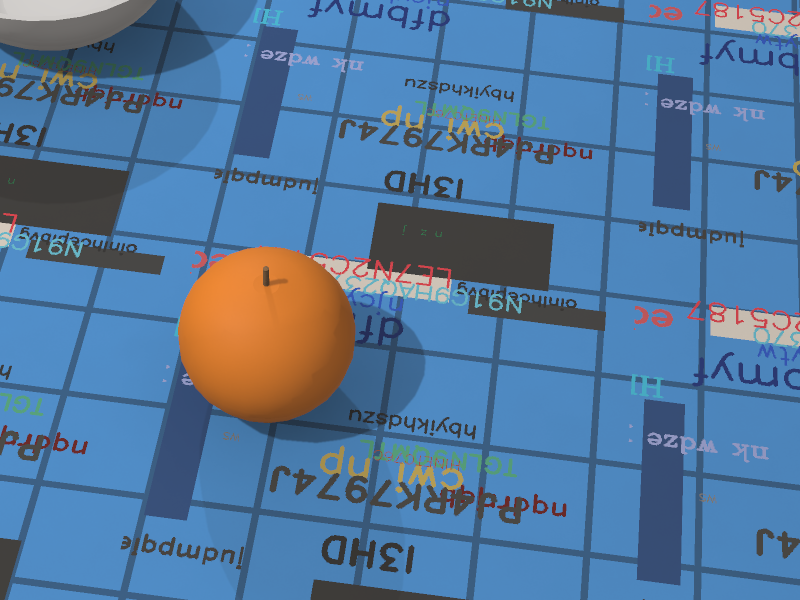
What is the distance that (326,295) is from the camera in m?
0.713

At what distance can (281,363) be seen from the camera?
27.52 inches

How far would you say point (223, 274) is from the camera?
71.4 centimetres

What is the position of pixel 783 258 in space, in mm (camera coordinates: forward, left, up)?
(818, -180, 19)

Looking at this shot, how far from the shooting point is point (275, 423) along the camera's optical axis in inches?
29.41

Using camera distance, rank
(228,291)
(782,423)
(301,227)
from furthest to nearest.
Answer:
(301,227)
(782,423)
(228,291)

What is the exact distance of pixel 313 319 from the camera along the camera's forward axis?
2.311 feet

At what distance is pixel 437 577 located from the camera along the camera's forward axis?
0.705 meters

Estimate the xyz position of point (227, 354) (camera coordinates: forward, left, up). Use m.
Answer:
(0.700, 0.069, -0.022)

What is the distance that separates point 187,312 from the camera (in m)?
0.716

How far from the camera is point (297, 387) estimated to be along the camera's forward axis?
0.707 meters

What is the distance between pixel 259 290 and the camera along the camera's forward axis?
2.310 ft

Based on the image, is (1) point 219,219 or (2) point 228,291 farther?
(1) point 219,219

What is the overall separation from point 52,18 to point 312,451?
0.806ft

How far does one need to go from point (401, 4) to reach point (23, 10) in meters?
0.194

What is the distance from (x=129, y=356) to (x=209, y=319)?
0.247 feet

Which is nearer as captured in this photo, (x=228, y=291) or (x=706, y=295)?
(x=228, y=291)

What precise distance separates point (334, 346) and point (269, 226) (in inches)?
4.76

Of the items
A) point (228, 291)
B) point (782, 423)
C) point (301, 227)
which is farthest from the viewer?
point (301, 227)

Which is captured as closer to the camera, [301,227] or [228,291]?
[228,291]

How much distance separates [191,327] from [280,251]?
49mm

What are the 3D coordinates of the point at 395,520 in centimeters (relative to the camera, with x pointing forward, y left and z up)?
(72.1, 0.2, -9.1)

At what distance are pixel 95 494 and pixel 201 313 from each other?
0.089 m
